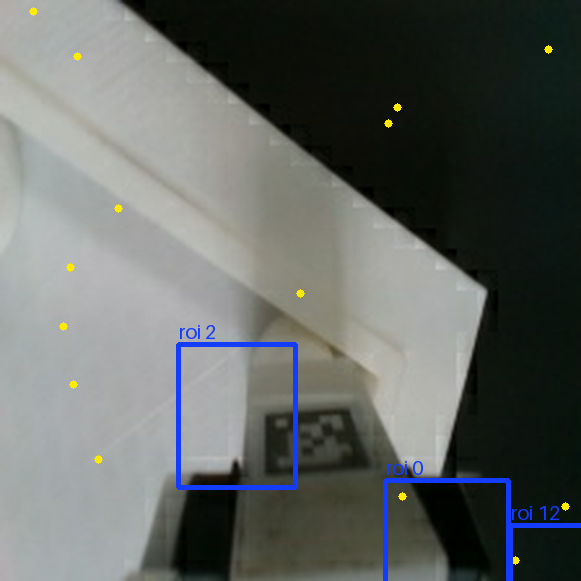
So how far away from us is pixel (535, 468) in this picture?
16.9 cm
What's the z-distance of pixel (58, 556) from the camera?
14.9 cm
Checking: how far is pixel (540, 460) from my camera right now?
16.9 cm
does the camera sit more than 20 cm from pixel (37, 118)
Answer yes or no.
No
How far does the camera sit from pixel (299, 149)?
11.8 cm
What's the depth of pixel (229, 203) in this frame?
11.7 cm
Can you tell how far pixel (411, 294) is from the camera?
12.7 cm
